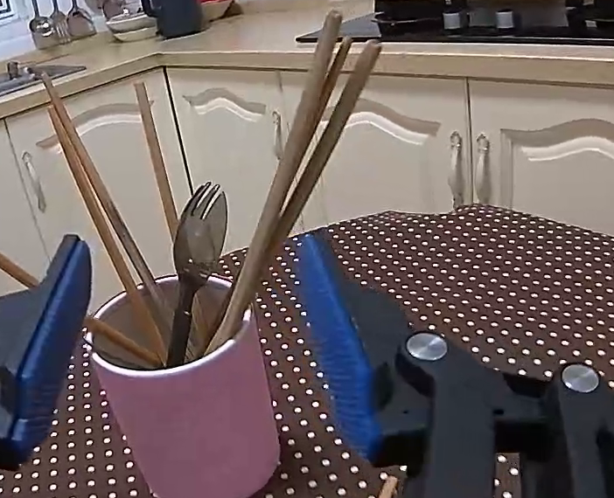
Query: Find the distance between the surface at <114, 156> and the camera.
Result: 114.4 cm.
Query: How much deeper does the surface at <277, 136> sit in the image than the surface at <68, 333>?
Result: 92.2 cm.
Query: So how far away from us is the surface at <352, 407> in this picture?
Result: 8.8 cm.
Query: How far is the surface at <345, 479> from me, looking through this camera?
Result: 27.2 cm.
